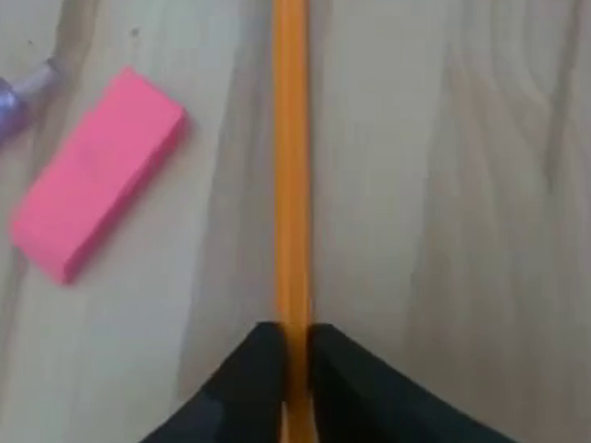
Query: If the yellow pencil at column 289, row 158 and the pink eraser at column 97, row 175 swapped places, on which side of the pink eraser at column 97, row 175 would the yellow pencil at column 289, row 158 then be in the image, right or left?
[A] left [B] right
Result: A
Query: Scanning the photo from its right edge to its left, does the centre come before or after the pink eraser at column 97, row 175?
[A] before [B] after
Result: A
